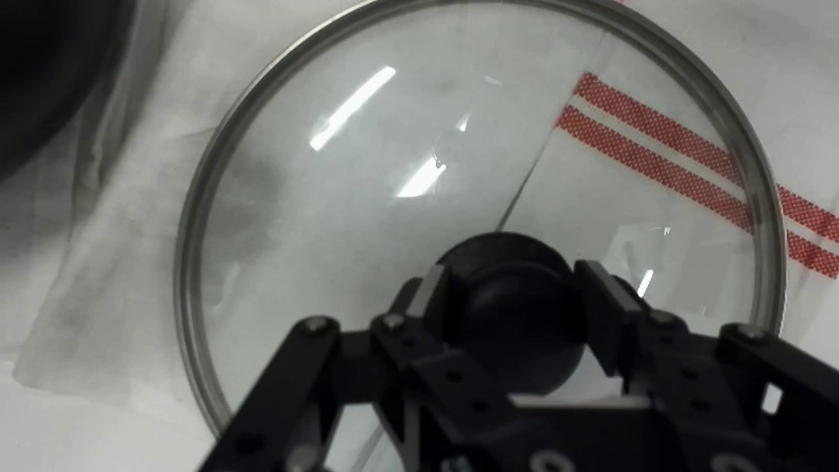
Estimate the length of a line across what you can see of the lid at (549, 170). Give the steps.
True span ~ 24.1 cm
Edges: (180, 236), (753, 134)
Span in pixels = sqrt((753 - 180)**2 + (236 - 134)**2) = 582 px
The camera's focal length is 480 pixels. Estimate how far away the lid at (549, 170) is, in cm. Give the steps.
Depth = focal length * true span / span in pixels = 480 * 24.1 / 582 = 19.9 cm
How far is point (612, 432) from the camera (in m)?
0.084
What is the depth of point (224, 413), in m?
0.207
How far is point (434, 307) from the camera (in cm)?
14.2
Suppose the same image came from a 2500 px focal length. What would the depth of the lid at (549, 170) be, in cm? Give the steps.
Depth = focal length * true span / span in pixels = 2500 * 24.1 / 582 = 103.5 cm
